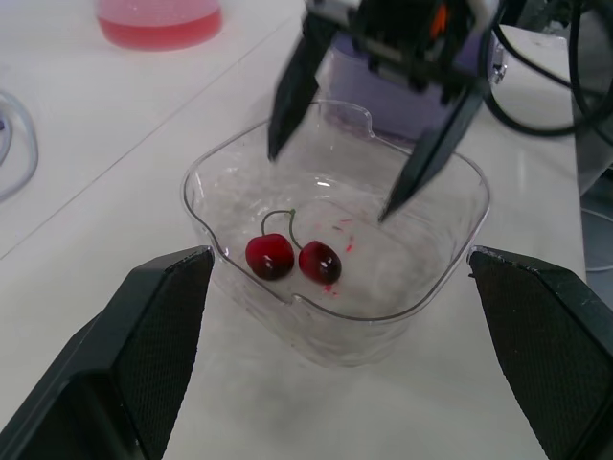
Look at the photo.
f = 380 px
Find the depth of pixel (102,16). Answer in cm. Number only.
45.5
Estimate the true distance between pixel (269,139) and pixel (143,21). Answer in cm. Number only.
34.2
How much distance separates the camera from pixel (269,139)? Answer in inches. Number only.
8.7
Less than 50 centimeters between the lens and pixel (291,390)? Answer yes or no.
Yes
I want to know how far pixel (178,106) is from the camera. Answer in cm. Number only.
38.9
